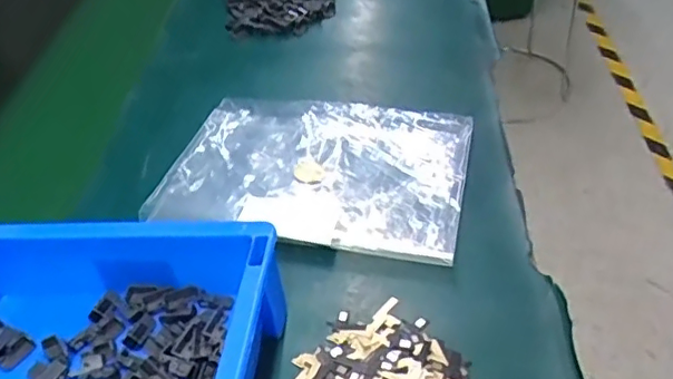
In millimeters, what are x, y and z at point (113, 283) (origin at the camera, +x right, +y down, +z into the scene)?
(-144, 61, 409)

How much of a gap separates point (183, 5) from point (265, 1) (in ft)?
0.33

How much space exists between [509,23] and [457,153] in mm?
1607

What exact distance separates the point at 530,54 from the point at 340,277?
1.77 metres

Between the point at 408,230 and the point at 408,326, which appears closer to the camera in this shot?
the point at 408,326

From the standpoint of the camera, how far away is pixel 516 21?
1969mm

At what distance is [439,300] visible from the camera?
41.0 cm

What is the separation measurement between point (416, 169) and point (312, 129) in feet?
0.33

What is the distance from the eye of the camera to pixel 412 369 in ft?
1.20

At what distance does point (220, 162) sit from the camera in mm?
507

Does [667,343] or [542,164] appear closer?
[667,343]

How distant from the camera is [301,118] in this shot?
555 millimetres

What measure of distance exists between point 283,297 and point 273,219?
77 millimetres

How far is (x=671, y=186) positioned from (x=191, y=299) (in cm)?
141.6

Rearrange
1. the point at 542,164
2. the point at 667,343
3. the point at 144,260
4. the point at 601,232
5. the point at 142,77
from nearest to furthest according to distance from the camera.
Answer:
the point at 144,260, the point at 142,77, the point at 667,343, the point at 601,232, the point at 542,164

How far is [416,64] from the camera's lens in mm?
653

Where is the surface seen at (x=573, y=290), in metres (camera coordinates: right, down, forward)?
(0.488, 0.208, 1.305)

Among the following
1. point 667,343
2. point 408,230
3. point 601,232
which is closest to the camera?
point 408,230

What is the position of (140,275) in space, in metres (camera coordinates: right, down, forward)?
(-0.124, 0.055, 0.400)

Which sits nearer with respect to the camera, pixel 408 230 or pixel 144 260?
pixel 144 260

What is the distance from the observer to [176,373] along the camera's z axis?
35.8cm

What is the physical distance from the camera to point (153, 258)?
0.39 meters

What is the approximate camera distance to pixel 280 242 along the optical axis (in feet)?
1.45
